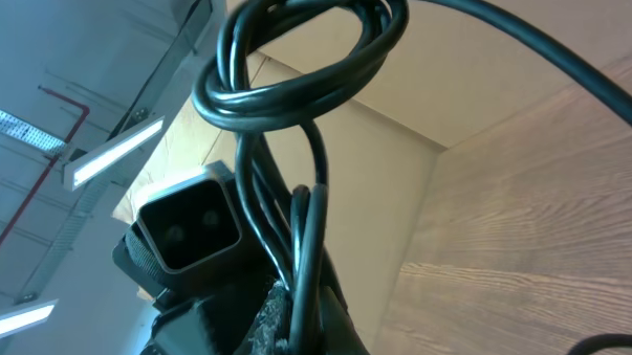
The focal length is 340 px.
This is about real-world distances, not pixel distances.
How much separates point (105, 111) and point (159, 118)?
46.6 centimetres

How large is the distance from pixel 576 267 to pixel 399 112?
2.055ft

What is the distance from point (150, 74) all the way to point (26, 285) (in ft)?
6.961

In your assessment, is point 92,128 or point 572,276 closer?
point 572,276

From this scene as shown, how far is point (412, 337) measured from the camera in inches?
31.00

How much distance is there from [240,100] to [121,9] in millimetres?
3824

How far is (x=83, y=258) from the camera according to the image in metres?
3.066

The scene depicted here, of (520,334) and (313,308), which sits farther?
(520,334)

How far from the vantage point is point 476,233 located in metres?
0.734

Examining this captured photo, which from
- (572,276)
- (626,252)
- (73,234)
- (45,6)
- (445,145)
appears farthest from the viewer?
(73,234)

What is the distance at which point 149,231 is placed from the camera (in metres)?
0.163

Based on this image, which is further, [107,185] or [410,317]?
[107,185]

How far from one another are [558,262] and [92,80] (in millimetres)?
3573

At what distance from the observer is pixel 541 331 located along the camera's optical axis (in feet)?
1.583

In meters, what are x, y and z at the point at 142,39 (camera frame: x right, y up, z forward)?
(-1.674, 1.333, 3.233)

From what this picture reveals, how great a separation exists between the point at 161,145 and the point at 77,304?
286.4 centimetres

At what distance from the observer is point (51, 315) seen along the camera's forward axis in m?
2.941

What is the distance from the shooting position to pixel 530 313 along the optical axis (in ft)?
1.679

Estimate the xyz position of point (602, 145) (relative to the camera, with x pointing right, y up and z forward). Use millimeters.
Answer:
(441, 50, 525)

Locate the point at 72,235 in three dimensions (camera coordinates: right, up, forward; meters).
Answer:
(-2.211, -0.524, 3.052)

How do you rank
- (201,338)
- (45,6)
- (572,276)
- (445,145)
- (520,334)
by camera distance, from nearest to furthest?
(201,338), (572,276), (520,334), (445,145), (45,6)

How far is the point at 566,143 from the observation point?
595 mm

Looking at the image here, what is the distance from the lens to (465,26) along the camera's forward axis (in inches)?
24.98
